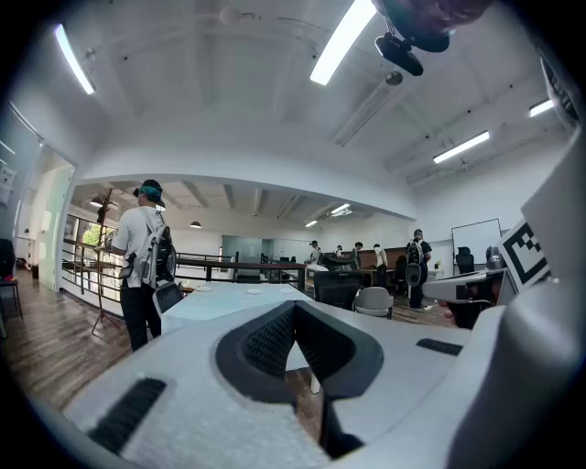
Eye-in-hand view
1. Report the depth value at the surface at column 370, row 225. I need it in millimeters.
4988 millimeters.
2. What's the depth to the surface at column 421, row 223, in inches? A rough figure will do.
122 inches.
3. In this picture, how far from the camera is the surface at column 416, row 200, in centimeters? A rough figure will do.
333 centimeters.
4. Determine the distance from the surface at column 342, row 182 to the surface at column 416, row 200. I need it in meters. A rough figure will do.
2.91 meters.
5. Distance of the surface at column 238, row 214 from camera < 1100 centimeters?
Yes.
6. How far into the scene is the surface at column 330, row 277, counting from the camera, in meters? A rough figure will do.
1.25 meters.
